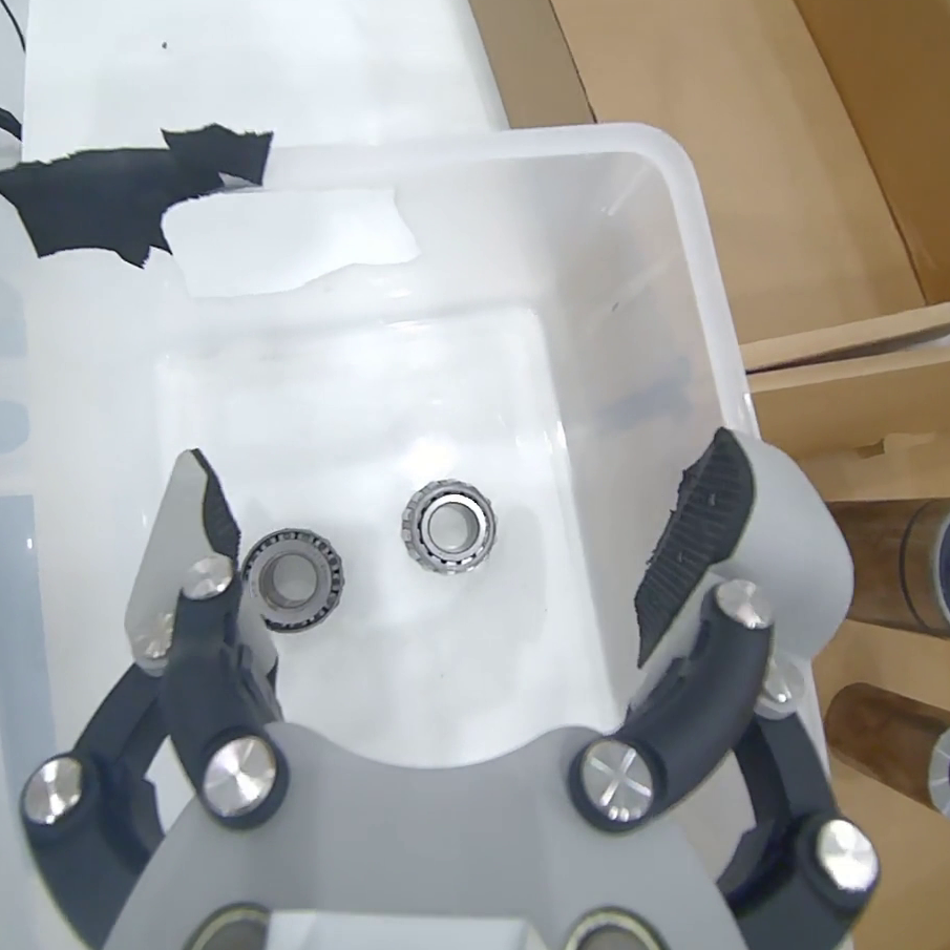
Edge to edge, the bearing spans 37 millimetres.
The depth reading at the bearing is 203 millimetres.
